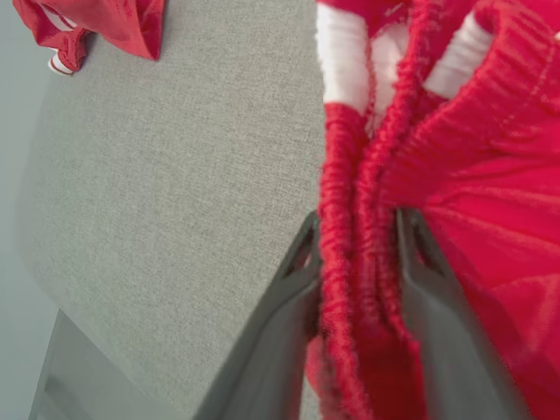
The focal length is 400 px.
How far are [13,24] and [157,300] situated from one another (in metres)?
0.740

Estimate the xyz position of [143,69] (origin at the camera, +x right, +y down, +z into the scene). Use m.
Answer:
(-0.102, -0.106, 0.316)

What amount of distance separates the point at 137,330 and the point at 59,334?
76.7 cm

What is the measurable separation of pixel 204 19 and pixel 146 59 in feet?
0.220

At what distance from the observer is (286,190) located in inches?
7.97

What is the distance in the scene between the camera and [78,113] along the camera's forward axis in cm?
38.9

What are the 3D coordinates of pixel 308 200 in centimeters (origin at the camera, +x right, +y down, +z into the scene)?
(1.4, -0.4, 19.2)

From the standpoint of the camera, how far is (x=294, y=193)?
0.199 metres

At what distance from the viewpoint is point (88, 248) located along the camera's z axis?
1.145 ft

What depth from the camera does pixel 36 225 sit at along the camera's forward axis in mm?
433

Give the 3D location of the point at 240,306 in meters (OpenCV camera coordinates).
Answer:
(-0.020, 0.051, 0.220)

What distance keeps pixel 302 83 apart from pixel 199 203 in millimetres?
96

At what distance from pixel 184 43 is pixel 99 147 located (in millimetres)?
121

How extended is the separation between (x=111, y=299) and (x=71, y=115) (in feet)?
0.610

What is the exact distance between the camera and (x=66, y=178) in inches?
15.25

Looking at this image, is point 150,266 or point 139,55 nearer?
point 150,266

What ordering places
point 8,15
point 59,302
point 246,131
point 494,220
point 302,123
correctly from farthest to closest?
point 8,15 > point 59,302 > point 246,131 > point 302,123 > point 494,220

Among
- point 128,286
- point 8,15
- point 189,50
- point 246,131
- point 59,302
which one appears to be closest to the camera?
point 246,131

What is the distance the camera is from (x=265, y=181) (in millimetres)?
213

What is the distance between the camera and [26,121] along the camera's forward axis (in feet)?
2.703

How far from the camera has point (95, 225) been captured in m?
0.340

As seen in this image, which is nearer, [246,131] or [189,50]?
[246,131]

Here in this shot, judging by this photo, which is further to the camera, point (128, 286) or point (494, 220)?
point (128, 286)
